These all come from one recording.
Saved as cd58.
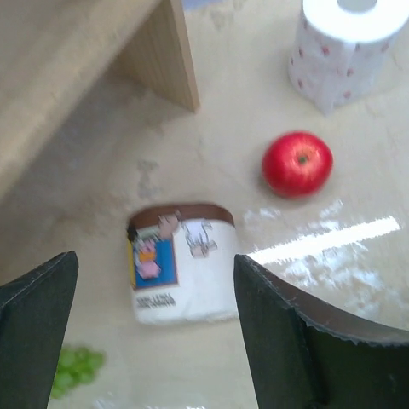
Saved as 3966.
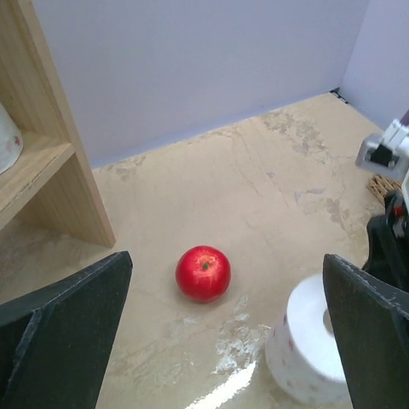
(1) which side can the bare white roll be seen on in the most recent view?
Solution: right
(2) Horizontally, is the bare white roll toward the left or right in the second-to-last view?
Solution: right
